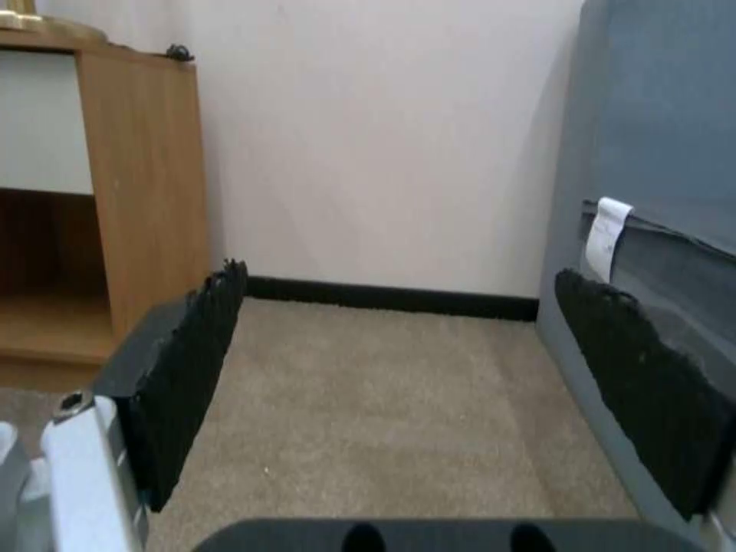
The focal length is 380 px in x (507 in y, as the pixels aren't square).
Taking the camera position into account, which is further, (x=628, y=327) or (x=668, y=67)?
(x=668, y=67)

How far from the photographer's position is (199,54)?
0.874 m

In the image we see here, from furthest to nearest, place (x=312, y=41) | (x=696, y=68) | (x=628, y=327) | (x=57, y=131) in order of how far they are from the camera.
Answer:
(x=312, y=41)
(x=696, y=68)
(x=57, y=131)
(x=628, y=327)

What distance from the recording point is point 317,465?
561mm

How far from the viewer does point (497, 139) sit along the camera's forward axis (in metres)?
0.871

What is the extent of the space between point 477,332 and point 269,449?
54.7 centimetres

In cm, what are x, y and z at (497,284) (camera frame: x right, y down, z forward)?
(33.1, 1.2, 95.4)

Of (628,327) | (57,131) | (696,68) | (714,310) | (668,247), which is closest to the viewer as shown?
(628,327)

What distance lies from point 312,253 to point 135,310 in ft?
1.400

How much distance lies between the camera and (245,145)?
91.4 centimetres

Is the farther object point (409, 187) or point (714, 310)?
point (409, 187)

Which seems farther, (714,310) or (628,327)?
(714,310)

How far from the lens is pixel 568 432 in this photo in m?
0.653

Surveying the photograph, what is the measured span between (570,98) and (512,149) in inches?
5.48

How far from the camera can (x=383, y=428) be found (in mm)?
632

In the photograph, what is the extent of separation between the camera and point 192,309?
0.093 m

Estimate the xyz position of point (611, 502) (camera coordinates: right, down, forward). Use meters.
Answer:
(0.355, 0.246, 0.537)

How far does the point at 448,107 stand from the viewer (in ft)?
2.831

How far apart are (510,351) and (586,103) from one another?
422mm

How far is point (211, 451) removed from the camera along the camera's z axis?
571mm

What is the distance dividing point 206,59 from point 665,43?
0.946 meters

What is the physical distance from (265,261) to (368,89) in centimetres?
41.8

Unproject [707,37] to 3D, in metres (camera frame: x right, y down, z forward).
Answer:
(0.599, -0.318, 0.654)
